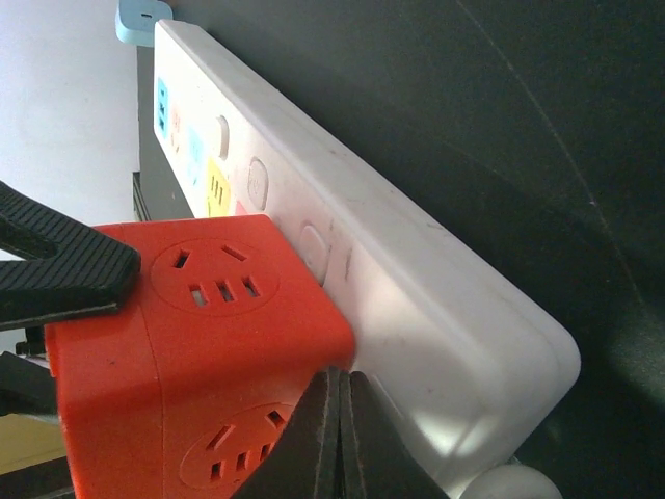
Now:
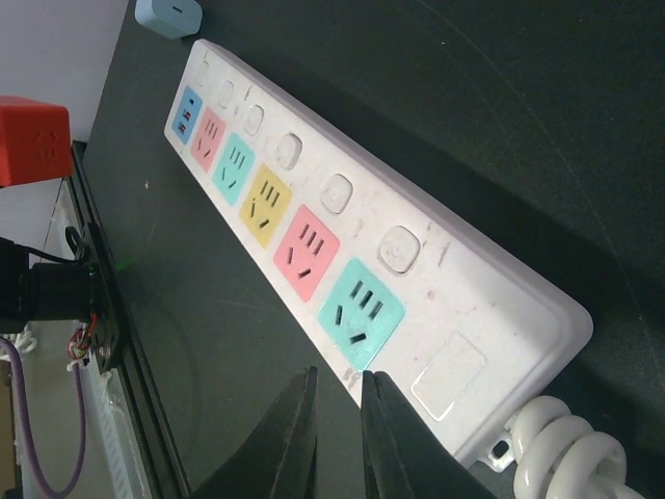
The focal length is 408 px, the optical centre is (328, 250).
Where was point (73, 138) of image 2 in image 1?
[132, 170]
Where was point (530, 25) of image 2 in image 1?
out of view
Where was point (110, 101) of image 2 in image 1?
[142, 126]
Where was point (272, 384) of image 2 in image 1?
hidden
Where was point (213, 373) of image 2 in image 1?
hidden
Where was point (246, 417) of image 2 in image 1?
hidden
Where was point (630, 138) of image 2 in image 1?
out of view
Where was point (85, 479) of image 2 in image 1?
hidden
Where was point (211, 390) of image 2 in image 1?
hidden
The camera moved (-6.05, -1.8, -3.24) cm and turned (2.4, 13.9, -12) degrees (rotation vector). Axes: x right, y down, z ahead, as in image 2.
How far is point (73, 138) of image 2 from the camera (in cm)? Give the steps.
Match in image 1: (132, 170)
Lens distortion: small
Corrected for the turn = (132, 170) rotated by (-2.4, -13.9, 12) degrees = (19, 120)
Disparity in x = 19 − 73 = -54 px
Pixels from centre = 19 − 328 = -309 px
Depth = (focal length × move right − pixels from centre × move ahead) / disparity = (408 × (-6.05) − (-309) × (-3.24)) / (-54) = (-2468.4 − 1001.16) / (-54) = -3469.56 / (-54) = 64.3 cm
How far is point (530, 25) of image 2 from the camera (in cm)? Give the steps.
Match in image 1: out of view, so can't triangulate
Depth ≈ 15.2 cm
